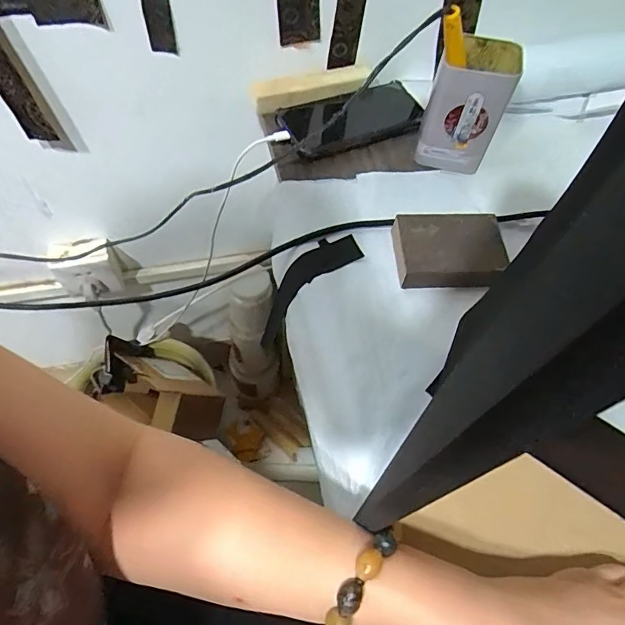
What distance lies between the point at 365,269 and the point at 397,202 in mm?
133

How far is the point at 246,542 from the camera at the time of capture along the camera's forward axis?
0.257 m

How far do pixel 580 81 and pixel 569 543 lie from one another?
0.512m

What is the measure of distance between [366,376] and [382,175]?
23.6 cm

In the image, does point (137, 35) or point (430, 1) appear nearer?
point (137, 35)

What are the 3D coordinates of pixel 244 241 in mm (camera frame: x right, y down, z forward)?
(-106, -111, 721)

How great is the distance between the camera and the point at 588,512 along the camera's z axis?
1.067ft

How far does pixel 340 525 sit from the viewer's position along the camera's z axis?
27.0cm

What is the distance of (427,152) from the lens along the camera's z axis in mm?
495

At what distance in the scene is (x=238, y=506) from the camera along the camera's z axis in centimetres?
26.4

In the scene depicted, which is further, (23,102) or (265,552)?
(23,102)

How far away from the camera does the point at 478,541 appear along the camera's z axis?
31.6 cm

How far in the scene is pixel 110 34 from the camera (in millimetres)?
477

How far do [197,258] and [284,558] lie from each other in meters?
0.594

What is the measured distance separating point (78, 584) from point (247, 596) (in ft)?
0.286

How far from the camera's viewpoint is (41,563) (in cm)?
20.5

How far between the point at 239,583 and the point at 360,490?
121 mm

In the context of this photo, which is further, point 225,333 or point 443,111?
point 225,333

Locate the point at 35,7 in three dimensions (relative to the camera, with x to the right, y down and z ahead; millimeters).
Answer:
(-261, -288, 437)

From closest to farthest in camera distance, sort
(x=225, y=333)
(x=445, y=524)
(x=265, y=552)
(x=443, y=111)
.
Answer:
(x=265, y=552) < (x=445, y=524) < (x=443, y=111) < (x=225, y=333)

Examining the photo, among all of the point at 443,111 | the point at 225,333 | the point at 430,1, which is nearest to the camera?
the point at 443,111

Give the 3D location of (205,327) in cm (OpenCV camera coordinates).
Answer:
(-23.3, 3.2, 100.4)

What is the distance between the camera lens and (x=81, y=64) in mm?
494
